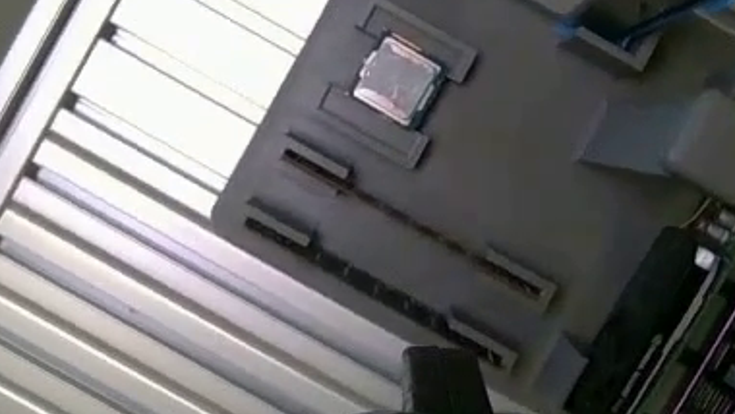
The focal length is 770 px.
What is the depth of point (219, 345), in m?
0.379
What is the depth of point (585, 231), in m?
0.372
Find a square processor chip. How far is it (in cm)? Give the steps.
Location: (399, 80)
Opposite edges: (364, 60), (430, 101)
Size in pixels = sqrt((430 - 364)^2 + (101 - 60)^2) = 78 px
Physical size: about 3.6 cm
Distance = focal length * physical size / size in pixels = 770 * 3.6 / 78 = 35.5 cm
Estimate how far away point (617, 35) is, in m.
0.344
